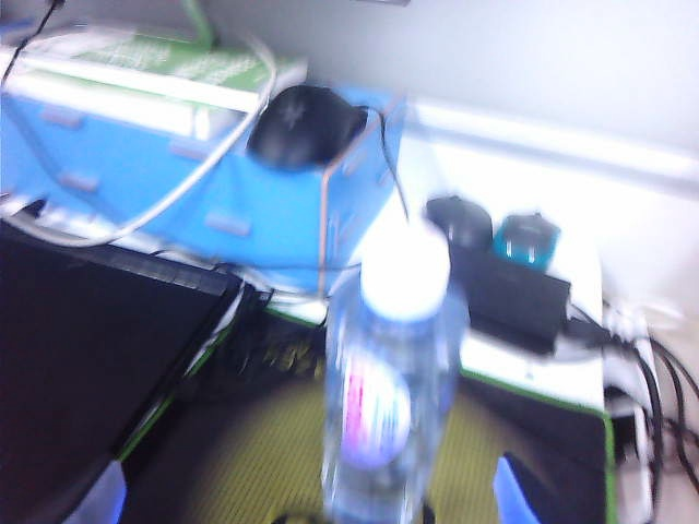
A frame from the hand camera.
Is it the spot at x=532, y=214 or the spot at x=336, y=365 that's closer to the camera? Of the spot at x=532, y=214 and the spot at x=336, y=365, the lower depth value goes to the spot at x=336, y=365.
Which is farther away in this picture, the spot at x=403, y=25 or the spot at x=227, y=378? Checking the spot at x=403, y=25 against the spot at x=227, y=378, the farther from the camera turns out to be the spot at x=403, y=25.
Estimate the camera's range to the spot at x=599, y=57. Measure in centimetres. The depth of the spot at x=599, y=57 is 45.2 cm.
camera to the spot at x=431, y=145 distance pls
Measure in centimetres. The camera sees the spot at x=431, y=145 at a depth of 53.2 cm.
